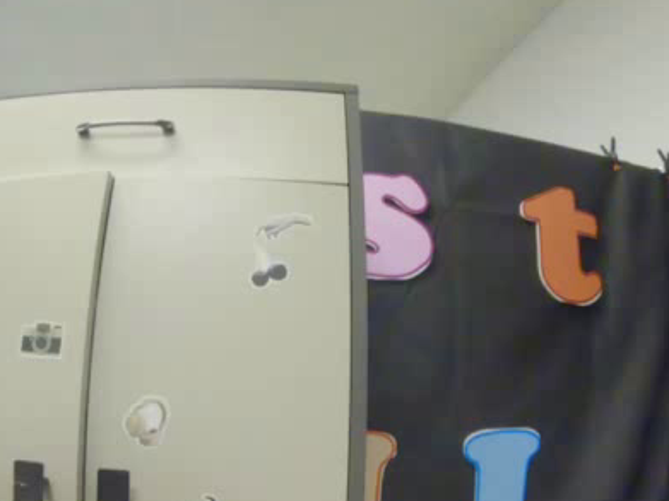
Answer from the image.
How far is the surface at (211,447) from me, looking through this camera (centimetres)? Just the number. 44.4
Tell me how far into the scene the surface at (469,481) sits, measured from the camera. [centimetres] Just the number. 82.9
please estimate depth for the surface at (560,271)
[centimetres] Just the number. 102.9
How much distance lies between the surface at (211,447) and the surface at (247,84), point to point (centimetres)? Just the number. 49.7
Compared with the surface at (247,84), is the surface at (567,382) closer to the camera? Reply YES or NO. NO
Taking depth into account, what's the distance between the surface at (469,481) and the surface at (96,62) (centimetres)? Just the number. 272.2
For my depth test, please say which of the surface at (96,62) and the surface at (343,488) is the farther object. surface at (96,62)
